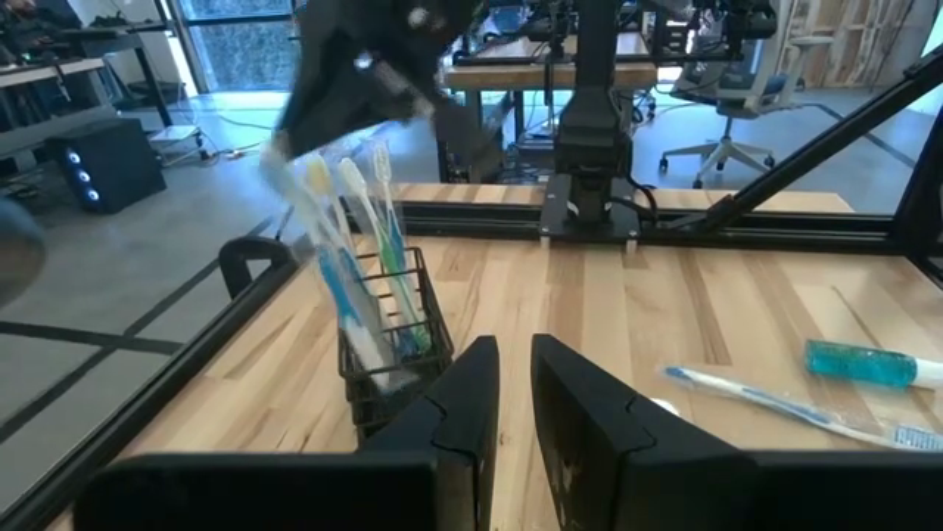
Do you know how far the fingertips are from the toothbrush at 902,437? 15.6 inches
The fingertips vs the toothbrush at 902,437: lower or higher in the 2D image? higher
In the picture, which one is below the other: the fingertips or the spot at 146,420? the spot at 146,420
